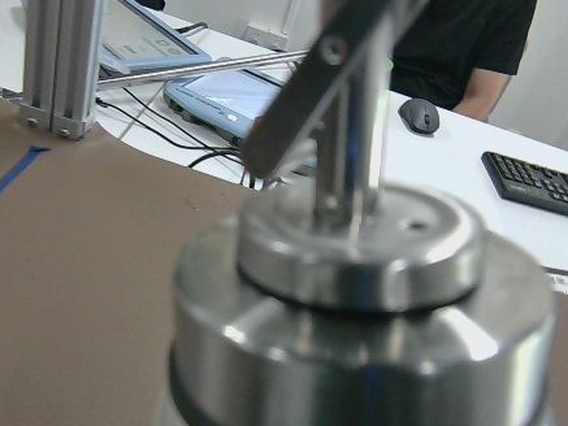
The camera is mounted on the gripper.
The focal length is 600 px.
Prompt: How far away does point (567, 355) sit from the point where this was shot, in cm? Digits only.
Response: 56.4

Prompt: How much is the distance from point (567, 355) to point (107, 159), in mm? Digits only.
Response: 478

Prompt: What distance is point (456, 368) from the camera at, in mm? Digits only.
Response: 172

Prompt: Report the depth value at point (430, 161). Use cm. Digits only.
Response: 105.2

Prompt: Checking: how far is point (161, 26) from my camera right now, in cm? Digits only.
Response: 109.7

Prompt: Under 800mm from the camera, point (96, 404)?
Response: yes

